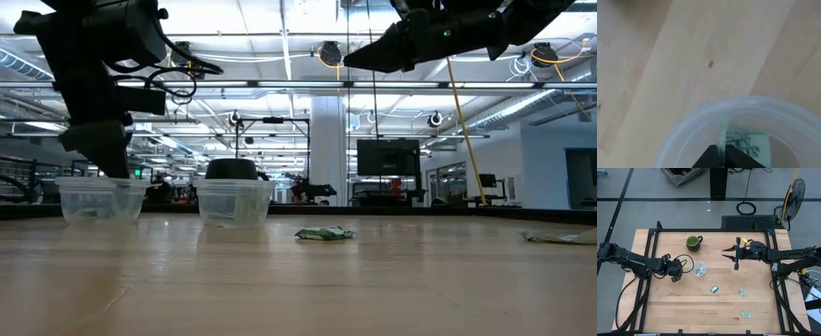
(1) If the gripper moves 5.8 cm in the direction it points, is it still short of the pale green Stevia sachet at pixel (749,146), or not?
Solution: No
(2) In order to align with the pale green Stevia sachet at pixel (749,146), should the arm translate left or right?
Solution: My answer: right.
